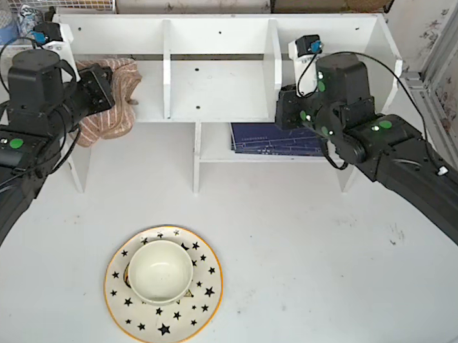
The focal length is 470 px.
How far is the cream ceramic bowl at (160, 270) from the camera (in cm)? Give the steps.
Endpoints: (128, 270), (193, 270)
Physical size ≈ 11.9 cm
Size in pixels = 193 - 128 = 65 px
Distance from the camera = focal length × physical size / size in pixels = 470 × 11.9 / 65 = 86.0 cm
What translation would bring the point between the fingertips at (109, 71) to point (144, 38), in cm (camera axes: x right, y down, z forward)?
4.7, -7.2, 9.6
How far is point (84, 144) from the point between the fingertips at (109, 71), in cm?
12.9
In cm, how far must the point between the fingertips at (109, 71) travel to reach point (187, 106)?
15.4
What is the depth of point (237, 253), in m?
0.920
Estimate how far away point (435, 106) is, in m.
1.235
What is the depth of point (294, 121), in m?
0.753
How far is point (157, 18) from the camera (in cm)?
82.6
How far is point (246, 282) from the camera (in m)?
0.888
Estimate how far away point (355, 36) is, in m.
0.854
